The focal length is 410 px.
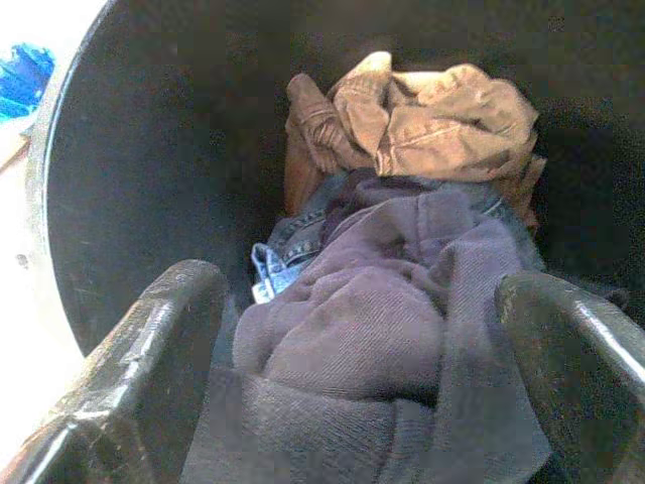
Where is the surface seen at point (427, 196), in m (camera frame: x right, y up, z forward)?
(0.052, 0.024, 0.207)

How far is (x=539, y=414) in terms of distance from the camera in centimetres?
8.3

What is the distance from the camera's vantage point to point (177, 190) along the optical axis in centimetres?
27.7

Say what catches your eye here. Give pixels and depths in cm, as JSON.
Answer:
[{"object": "crumpled purplish-grey garment", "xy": [373, 344], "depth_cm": 10.9}, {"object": "black bucket", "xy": [132, 171], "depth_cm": 23.8}]

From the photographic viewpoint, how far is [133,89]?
22.8cm

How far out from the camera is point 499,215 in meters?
0.311

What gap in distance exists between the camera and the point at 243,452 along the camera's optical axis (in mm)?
97

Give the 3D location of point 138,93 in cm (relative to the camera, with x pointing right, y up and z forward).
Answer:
(-10.6, 8.5, 23.2)

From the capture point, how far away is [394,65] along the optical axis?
1.020ft

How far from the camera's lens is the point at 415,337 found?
0.359ft

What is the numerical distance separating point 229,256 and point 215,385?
25.3cm

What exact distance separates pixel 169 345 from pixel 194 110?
0.780 feet

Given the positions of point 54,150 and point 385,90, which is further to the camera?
point 385,90

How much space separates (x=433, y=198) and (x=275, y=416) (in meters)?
0.141

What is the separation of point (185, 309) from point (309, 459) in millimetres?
48

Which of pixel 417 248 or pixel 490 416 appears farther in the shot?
pixel 417 248

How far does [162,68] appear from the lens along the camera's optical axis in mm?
236

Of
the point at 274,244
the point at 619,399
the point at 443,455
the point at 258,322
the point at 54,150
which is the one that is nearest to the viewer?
the point at 619,399
